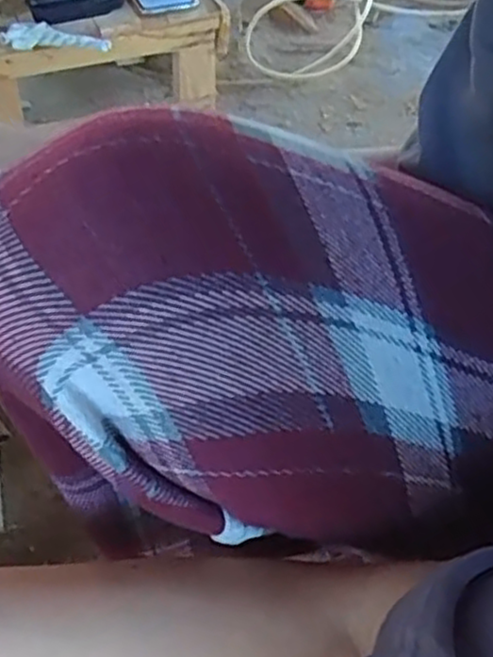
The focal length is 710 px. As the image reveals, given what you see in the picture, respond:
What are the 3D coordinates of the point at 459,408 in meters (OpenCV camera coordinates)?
(0.077, 0.029, 0.265)

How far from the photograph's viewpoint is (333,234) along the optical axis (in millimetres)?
234

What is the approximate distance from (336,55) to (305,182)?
1.075 meters

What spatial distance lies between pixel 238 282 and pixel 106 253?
0.133 ft

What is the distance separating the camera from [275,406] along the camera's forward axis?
0.747ft

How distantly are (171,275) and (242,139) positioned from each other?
59 mm

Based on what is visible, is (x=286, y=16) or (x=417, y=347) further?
(x=286, y=16)

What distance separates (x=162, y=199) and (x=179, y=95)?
2.450 feet

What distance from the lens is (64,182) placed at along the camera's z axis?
0.207 meters

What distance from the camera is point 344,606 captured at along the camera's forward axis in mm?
239

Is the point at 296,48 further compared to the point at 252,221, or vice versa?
the point at 296,48

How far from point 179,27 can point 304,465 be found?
732 mm

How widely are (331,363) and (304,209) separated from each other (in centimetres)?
5.1

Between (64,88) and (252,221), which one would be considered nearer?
(252,221)

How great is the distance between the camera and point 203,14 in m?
0.846

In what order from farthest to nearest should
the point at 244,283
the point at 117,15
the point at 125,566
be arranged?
the point at 117,15 → the point at 125,566 → the point at 244,283

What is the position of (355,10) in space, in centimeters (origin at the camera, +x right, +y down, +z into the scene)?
(20.3, -59.0, 130.5)

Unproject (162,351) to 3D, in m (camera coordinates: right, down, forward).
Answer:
(-0.025, 0.007, 0.214)

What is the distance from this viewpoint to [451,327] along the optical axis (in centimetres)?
26.8

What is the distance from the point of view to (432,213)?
28.4 centimetres

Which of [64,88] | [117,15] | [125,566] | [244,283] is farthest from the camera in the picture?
[64,88]

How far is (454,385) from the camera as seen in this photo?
26.2 centimetres

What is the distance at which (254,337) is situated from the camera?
22.0cm
